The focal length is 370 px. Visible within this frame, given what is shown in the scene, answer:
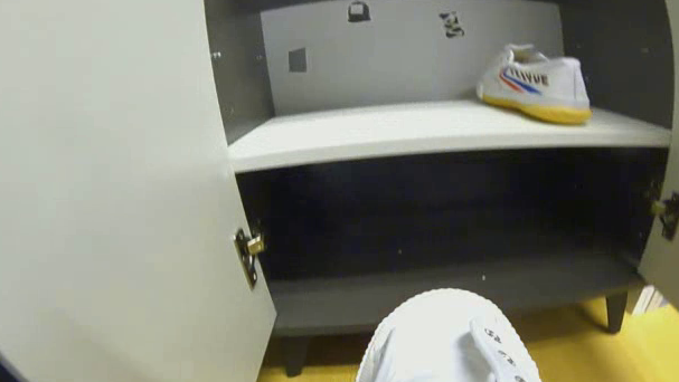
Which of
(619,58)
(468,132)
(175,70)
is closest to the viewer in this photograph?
(175,70)

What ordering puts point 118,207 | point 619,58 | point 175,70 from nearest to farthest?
point 118,207
point 175,70
point 619,58

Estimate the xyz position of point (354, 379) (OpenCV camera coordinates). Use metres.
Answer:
(0.016, 0.279, 0.408)

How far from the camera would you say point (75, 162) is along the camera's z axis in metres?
0.133

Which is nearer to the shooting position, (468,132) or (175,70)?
(175,70)

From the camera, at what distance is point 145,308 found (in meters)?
0.170

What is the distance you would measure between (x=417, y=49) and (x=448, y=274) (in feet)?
1.262

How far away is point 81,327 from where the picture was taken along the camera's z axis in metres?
0.118

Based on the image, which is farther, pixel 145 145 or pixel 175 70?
pixel 175 70

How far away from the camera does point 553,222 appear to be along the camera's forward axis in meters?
0.480

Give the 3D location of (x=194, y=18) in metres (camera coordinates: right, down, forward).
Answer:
(-0.120, -0.165, 0.247)

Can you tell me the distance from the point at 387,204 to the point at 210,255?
1.269 ft

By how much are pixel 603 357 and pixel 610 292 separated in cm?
12.9

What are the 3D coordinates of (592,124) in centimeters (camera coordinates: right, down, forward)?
(27.1, -9.2, 31.4)

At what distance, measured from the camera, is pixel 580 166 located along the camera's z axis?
18.88 inches

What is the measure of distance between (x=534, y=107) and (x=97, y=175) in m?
0.368

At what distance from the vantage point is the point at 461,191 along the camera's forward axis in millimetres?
584

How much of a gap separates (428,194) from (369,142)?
1.041 feet

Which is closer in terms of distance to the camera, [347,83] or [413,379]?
[413,379]

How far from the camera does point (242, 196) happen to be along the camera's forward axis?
0.342 metres

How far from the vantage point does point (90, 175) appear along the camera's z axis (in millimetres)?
143

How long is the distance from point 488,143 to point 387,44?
12.30 inches

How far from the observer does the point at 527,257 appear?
16.12 inches
